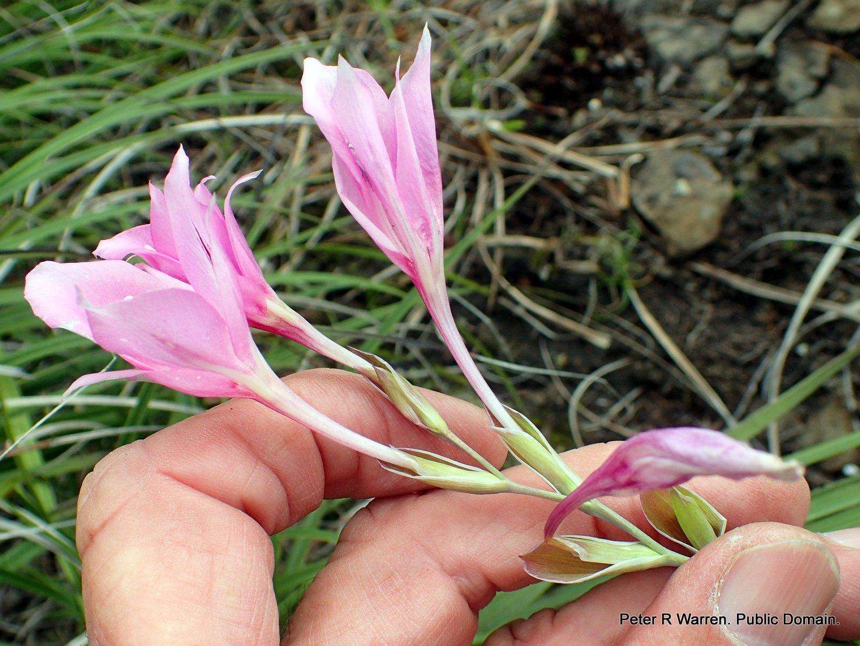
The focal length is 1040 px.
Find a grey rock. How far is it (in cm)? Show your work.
Location: (682, 198)
Opposite edges: (653, 154), (710, 242)
Span in pixels = sqrt((710 - 653)^2 + (242 - 154)^2) = 105 px
True span ≈ 3.8 cm
Depth = focal length * true span / span in pixels = 1040 * 3.8 / 105 = 37.6 cm
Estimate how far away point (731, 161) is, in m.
0.386
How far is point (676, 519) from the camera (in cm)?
23.4
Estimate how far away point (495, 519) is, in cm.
25.0
